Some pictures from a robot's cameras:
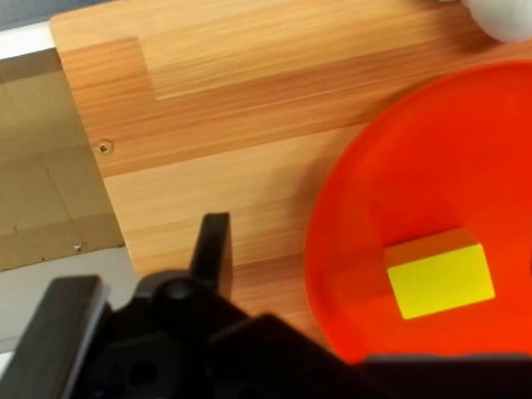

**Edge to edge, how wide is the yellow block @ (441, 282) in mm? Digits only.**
42

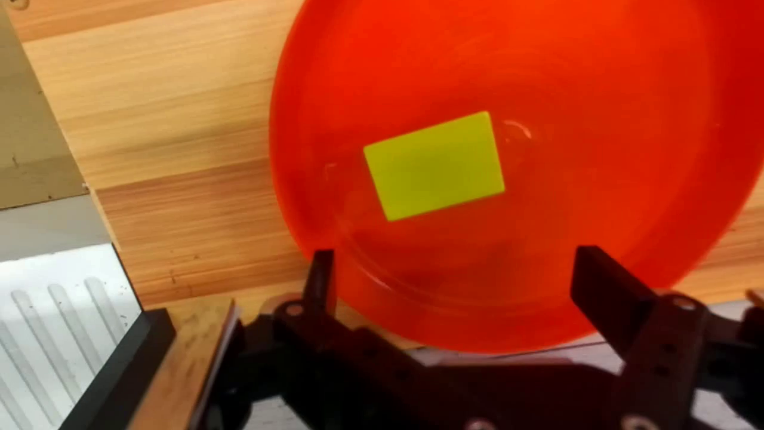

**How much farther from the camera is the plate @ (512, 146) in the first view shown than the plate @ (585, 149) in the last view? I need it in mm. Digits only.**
80

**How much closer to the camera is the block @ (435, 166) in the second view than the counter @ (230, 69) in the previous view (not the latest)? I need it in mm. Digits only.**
105

